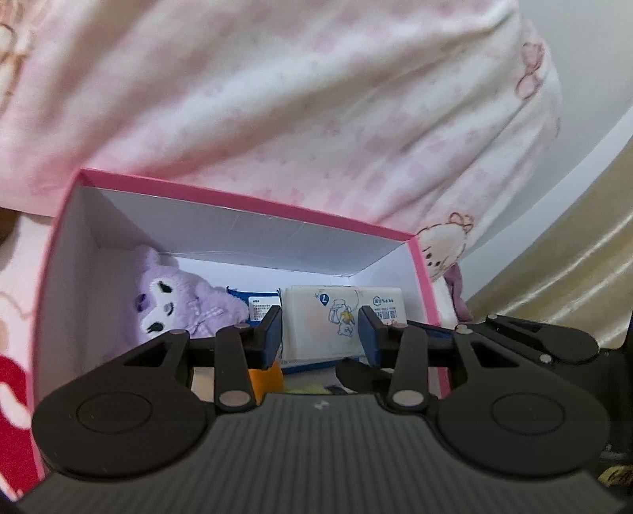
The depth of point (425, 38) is 17 cm.
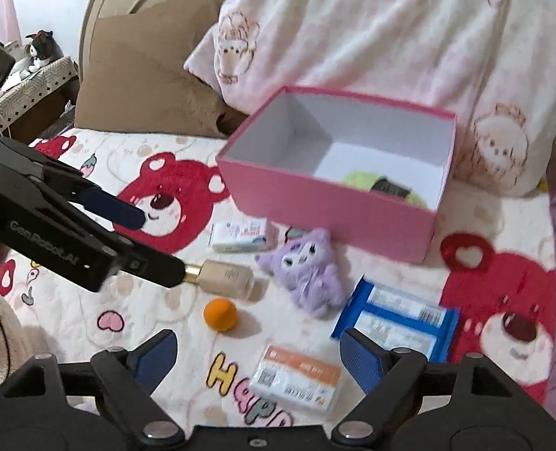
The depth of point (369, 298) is 36 cm.
